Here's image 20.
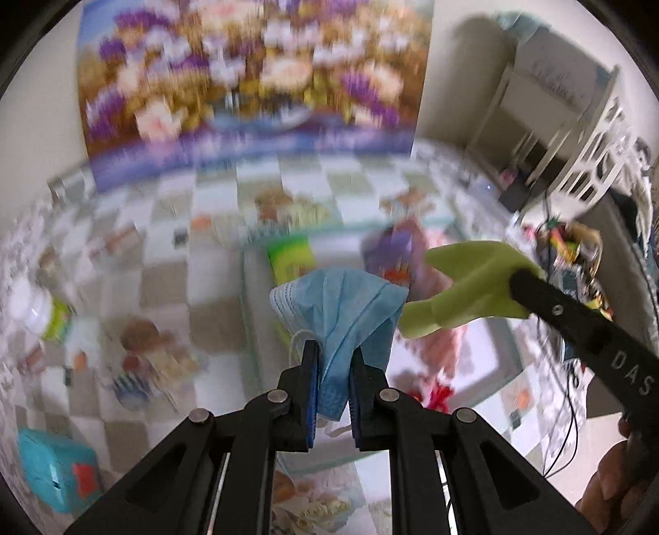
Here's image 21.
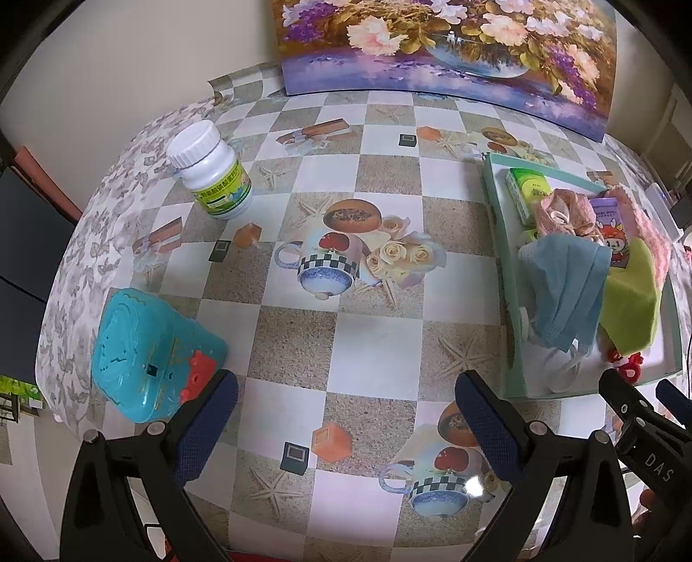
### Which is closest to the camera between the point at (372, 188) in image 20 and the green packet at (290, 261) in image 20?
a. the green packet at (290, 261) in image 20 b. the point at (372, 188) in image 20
a. the green packet at (290, 261) in image 20

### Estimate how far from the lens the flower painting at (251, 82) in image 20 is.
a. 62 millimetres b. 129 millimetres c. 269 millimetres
c. 269 millimetres

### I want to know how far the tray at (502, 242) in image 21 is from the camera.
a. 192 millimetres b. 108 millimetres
a. 192 millimetres

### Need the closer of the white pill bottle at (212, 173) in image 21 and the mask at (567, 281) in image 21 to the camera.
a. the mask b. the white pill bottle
a. the mask

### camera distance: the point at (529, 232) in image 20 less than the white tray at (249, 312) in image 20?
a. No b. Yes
a. No

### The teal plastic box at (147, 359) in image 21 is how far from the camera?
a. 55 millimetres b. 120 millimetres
b. 120 millimetres

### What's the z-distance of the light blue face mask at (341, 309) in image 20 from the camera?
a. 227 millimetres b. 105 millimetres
b. 105 millimetres

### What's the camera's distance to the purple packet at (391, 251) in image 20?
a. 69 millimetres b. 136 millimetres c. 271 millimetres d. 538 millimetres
c. 271 millimetres

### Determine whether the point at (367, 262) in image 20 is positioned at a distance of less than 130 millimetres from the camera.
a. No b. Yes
a. No

